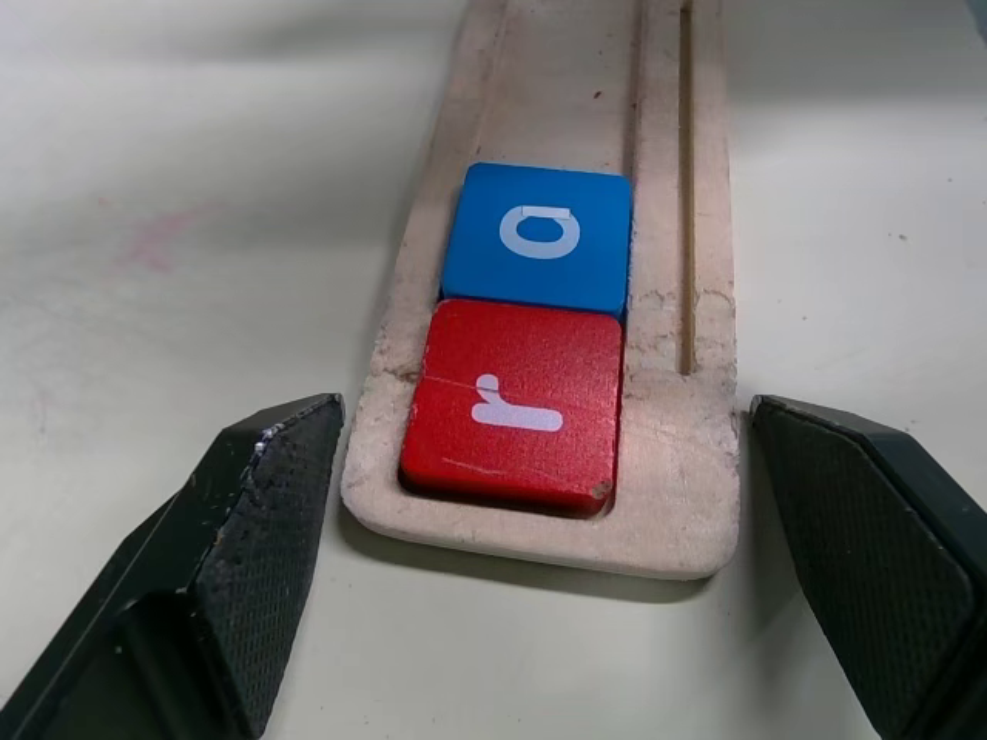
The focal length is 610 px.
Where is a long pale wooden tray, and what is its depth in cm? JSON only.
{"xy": [602, 85], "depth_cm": 15.5}
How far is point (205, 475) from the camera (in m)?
0.069
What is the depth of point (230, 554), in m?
0.064
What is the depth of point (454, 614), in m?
0.100
